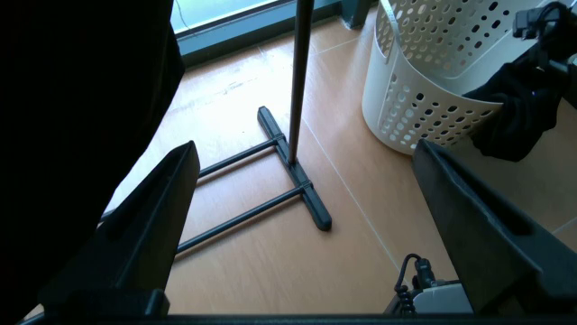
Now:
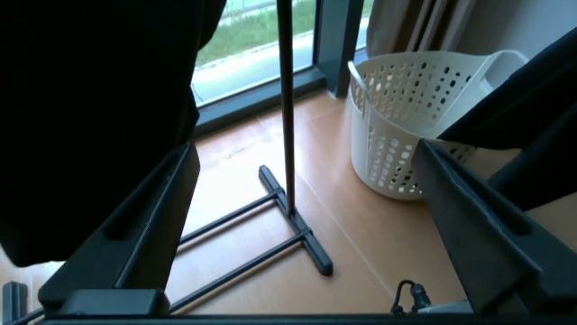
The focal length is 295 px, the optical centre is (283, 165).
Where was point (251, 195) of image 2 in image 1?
[248, 139]
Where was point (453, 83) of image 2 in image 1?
[496, 24]
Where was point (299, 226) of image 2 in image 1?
[299, 178]
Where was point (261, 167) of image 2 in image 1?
[261, 108]
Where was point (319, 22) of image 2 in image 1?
out of view
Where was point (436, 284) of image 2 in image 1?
[435, 246]
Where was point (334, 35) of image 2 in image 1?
out of view
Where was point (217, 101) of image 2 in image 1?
[212, 24]
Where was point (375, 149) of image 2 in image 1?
[394, 101]
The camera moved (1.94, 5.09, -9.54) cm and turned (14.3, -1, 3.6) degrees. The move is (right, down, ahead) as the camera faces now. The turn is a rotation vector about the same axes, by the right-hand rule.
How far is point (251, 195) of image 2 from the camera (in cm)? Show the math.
In image 1: (248, 139)
Lens distortion: small
With the camera's turn undone = (248, 139) rotated by (-14.3, 1, -3.6) degrees = (254, 215)
Parallax in y = 215 - 195 = 20 px
Pixels from centre = 215 - 165 = 50 px
Depth = (focal length * move down - pixels from centre * move ahead) / parallax = (295 * 5.09 - 50 * (-9.54)) / 20 = (1501.55 - (-477)) / 20 = 1978.55 / 20 = 98.9 cm
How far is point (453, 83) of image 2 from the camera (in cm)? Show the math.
In image 1: (496, 24)
Lens distortion: small
With the camera's turn undone = (496, 24) rotated by (-14.3, 1, -3.6) degrees = (479, 93)
Parallax in x = 479 - 453 = 26 px
Pixels from centre = 479 - 283 = 196 px
Depth = (focal length * move right - pixels from centre * move ahead) / parallax = (295 * 1.94 - 196 * (-9.54)) / 26 = (572.3 - (-1869.84)) / 26 = 2442.14 / 26 = 93.9 cm
